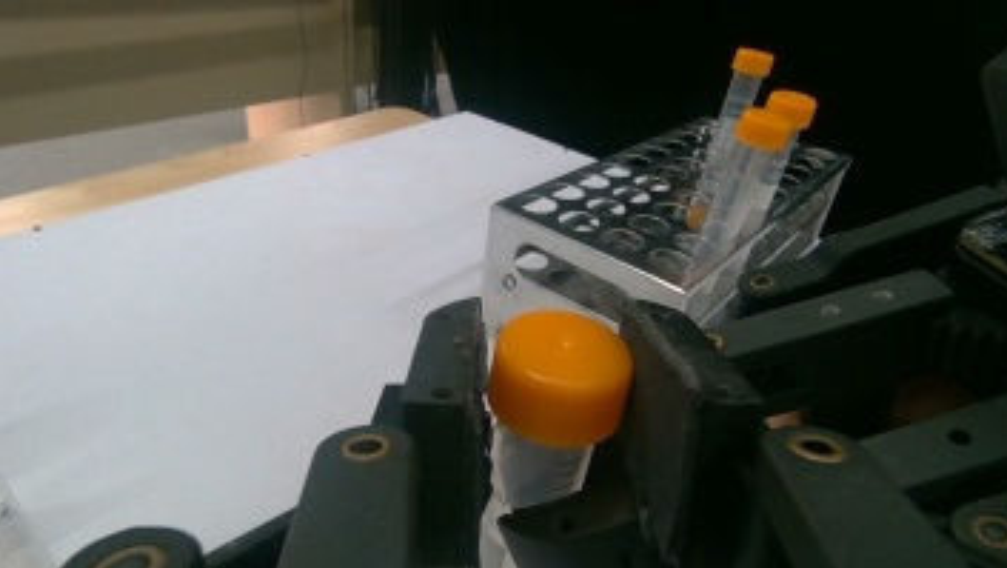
I'm about to grab the cap at x=560, y=355. How wide is it?
(A) 3.9 inches
(B) 0.8 inches
(C) 1.8 inches
Answer: B
Distance from the cap at x=560, y=355 to the slanted tube at x=763, y=129?
(A) 15.1 inches
(B) 8.3 inches
(C) 27.6 inches
Answer: B
Checking: how far is the slanted tube at x=763, y=129 from my camera right now?
(A) 6.0 inches
(B) 10.1 inches
Answer: B
